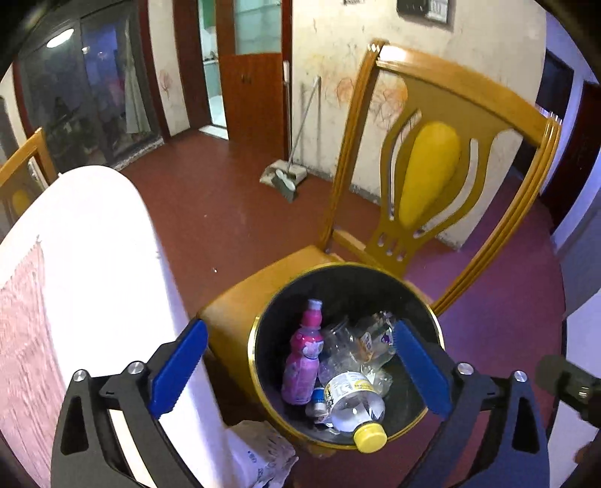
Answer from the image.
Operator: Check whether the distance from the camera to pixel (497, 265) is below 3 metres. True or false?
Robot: true
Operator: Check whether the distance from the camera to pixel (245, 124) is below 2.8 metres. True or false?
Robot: true
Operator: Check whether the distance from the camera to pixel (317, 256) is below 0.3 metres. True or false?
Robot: false
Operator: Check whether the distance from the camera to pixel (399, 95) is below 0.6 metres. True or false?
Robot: false
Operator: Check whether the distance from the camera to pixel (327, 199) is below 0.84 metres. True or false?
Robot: false
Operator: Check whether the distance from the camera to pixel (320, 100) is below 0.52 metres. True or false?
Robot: false
